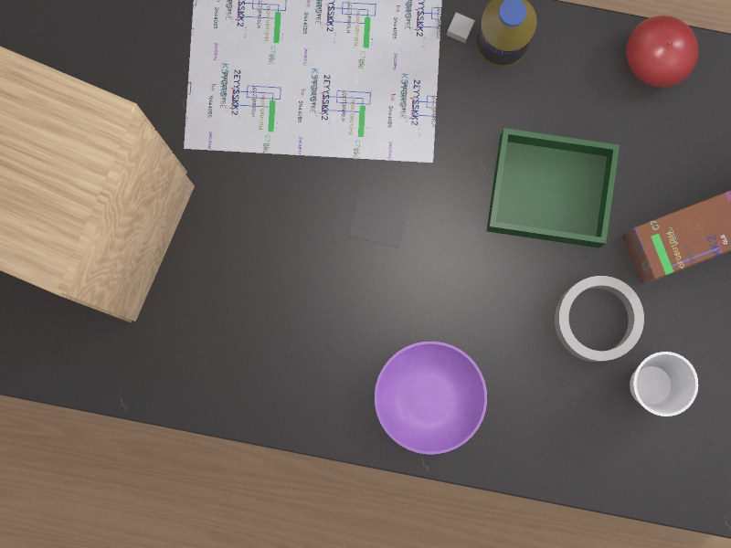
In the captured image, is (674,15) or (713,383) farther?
(674,15)

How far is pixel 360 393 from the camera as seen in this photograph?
6.772 ft

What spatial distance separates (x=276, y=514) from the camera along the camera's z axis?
9.374 ft

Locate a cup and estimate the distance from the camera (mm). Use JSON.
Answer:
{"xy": [664, 384], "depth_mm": 2061}

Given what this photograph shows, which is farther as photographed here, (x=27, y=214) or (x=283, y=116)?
(x=283, y=116)

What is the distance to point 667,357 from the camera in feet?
6.518

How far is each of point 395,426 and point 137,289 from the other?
33.9 cm

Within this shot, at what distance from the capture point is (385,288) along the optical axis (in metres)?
2.074

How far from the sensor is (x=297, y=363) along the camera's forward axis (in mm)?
2067

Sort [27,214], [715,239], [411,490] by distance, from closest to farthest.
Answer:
1. [27,214]
2. [715,239]
3. [411,490]

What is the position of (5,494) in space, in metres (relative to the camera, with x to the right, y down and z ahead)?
(-0.588, 0.360, 2.860)

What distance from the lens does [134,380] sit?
2.066m

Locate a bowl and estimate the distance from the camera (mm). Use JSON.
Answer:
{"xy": [430, 397], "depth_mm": 2060}

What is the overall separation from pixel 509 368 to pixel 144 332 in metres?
0.432

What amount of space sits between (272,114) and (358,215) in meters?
0.158

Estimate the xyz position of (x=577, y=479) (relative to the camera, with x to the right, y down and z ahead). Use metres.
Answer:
(0.248, 0.242, 2.056)

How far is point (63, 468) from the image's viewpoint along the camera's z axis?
2.863 m

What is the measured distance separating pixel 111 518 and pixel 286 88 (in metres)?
1.035

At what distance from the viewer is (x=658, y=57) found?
202.0 centimetres
